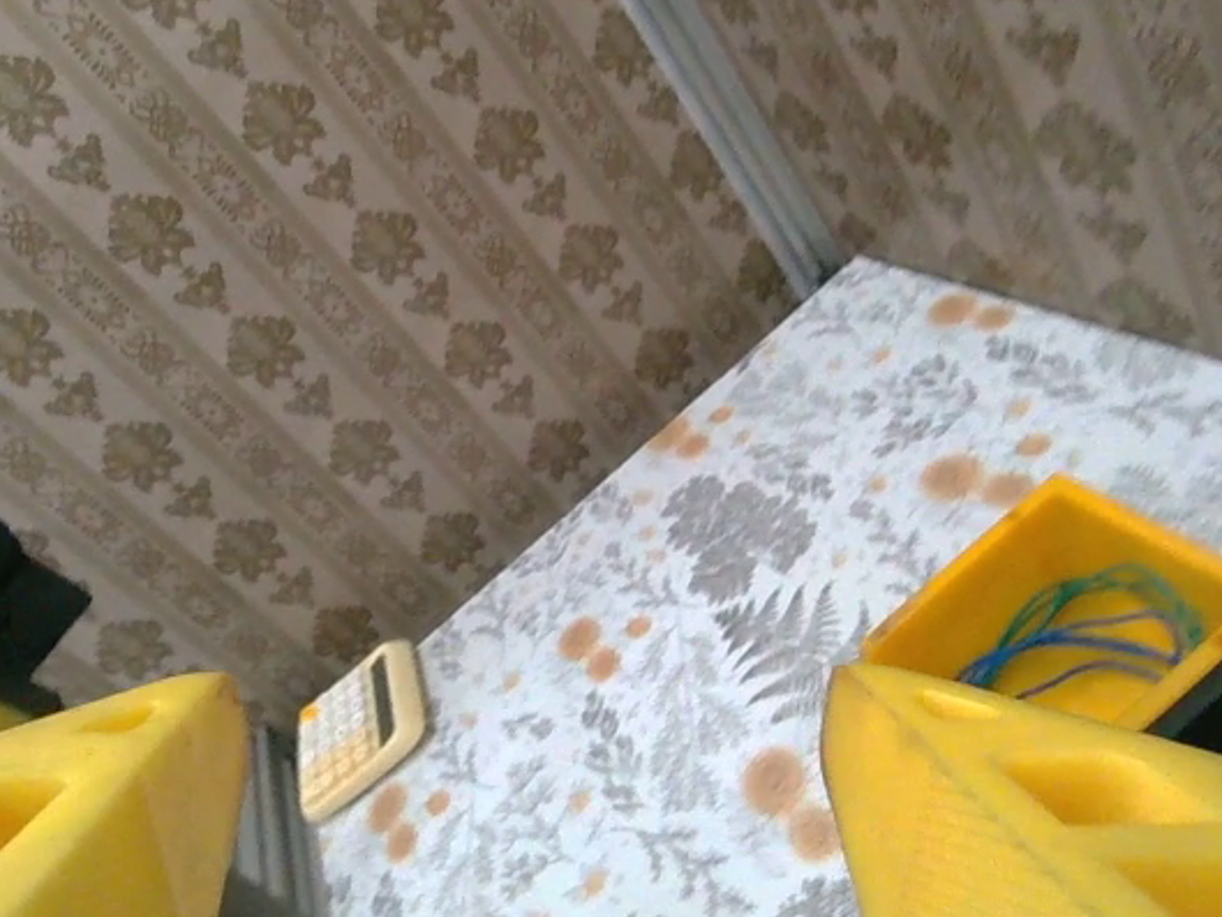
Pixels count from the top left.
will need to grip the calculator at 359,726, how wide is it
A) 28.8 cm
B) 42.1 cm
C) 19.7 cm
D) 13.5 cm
D) 13.5 cm

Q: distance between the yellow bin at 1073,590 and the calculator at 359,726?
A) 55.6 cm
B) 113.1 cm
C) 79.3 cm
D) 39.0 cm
A) 55.6 cm

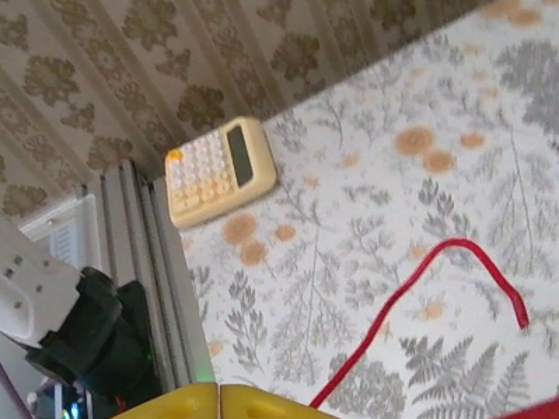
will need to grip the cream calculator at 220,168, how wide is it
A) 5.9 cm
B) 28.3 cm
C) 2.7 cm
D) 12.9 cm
D) 12.9 cm

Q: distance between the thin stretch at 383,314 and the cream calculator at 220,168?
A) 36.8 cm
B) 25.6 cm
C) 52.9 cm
B) 25.6 cm

